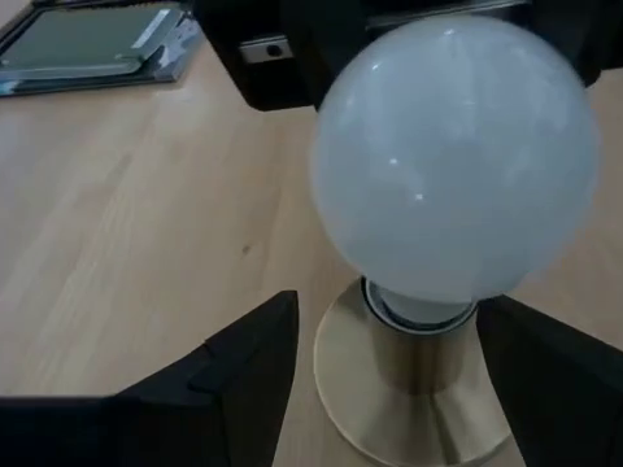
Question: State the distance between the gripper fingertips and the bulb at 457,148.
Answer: The gap between the jaw tips and the bulb at 457,148 is about 5.0 cm.

